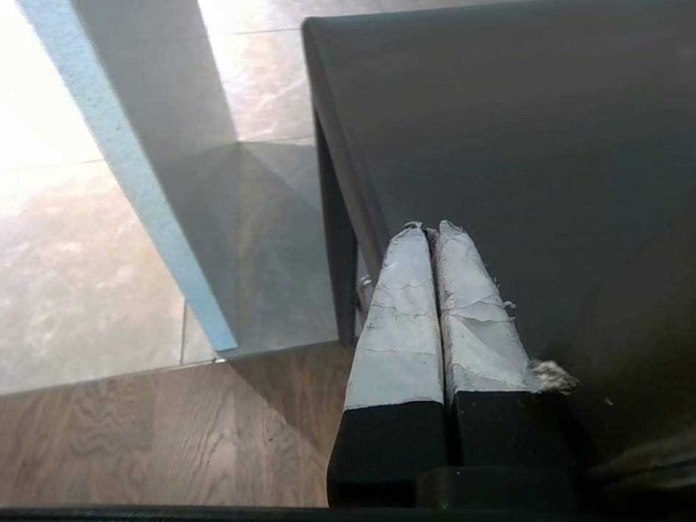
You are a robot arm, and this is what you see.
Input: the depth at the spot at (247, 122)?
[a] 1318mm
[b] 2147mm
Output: [a] 1318mm
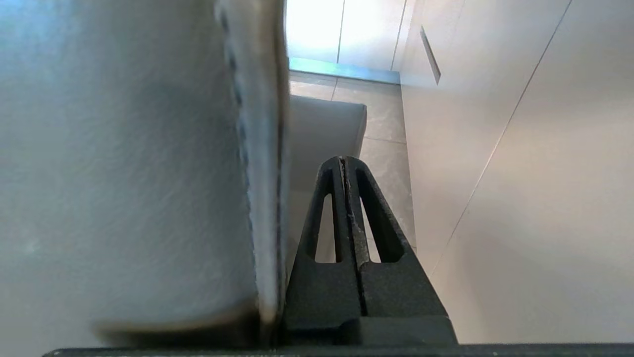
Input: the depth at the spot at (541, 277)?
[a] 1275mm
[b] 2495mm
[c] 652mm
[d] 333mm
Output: [d] 333mm
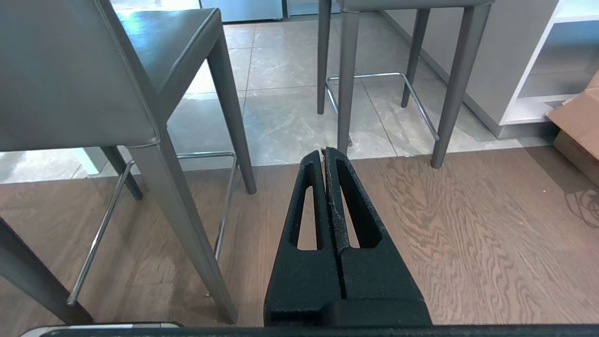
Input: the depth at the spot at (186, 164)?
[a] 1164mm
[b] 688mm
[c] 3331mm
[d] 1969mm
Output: [a] 1164mm
